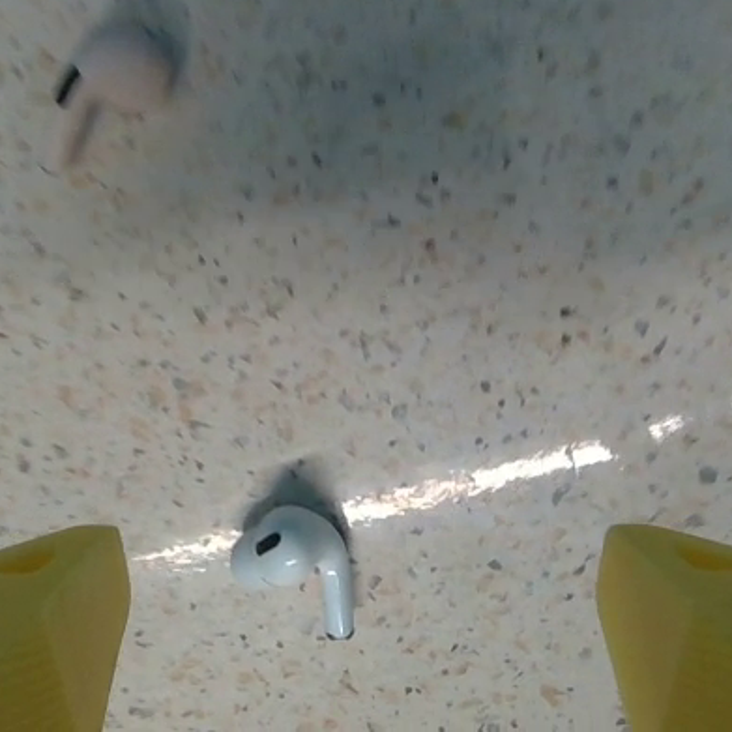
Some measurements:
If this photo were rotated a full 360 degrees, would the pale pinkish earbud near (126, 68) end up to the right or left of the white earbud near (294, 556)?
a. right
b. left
b. left
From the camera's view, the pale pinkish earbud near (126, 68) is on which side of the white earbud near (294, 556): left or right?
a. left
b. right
a. left
